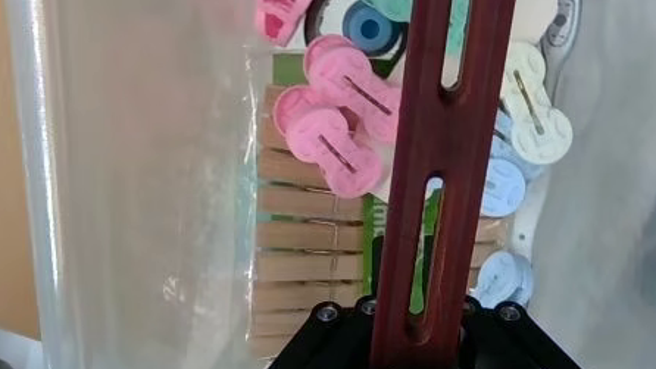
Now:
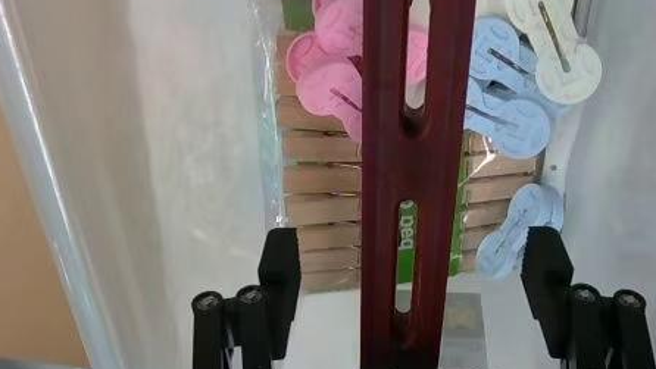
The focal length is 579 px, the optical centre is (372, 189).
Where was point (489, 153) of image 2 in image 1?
hidden
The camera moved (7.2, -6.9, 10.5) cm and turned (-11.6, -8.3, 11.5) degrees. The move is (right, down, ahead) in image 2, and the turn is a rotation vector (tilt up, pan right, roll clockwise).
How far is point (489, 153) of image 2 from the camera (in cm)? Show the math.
Match in image 1: hidden, so can't triangulate
Depth ≈ 27.7 cm
